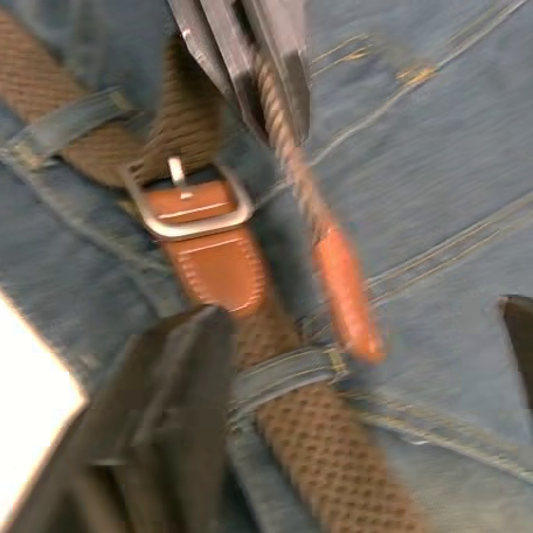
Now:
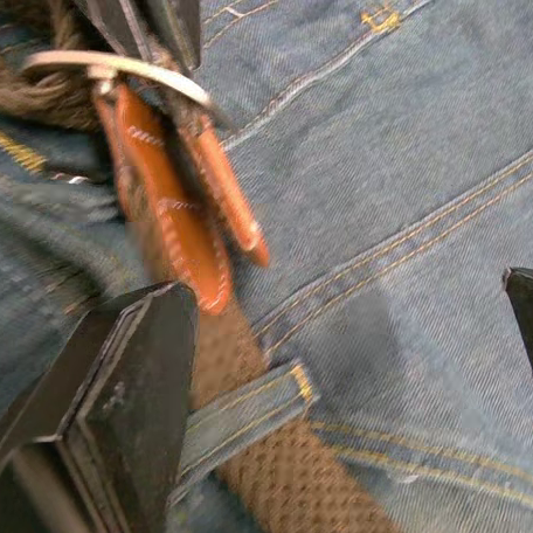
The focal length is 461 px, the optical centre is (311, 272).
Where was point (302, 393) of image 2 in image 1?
[334, 367]
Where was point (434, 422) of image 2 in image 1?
[445, 401]
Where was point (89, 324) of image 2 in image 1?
on the gripper
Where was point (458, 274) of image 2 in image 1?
[473, 287]
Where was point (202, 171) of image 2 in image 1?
moved
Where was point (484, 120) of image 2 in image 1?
[504, 158]
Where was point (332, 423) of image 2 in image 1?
[360, 393]
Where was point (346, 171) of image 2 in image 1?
[381, 203]
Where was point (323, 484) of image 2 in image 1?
[346, 436]
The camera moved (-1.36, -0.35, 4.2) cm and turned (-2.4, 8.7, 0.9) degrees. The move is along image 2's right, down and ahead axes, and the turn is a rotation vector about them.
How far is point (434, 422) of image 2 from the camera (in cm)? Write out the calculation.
Match in image 1: (445, 401)
Lens distortion: small
Corrected for the turn = (445, 401) rotated by (2.4, -8.7, -0.9) degrees = (373, 375)
Shift in x = 373 − 434 = -61 px
Pixels from centre = 373 − 311 = 62 px
Depth = (focal length × move right − pixels from centre × move ahead) / shift = (461 × (-1.36) − 62 × 4.2) / (-61) = (-626.96 − 260.4) / (-61) = -887.36 / (-61) = 14.5 cm
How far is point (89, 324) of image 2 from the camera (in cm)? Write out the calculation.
Match in image 1: it moves with the camera, so can't triangulate
Depth by eye ≈ 7.0 cm
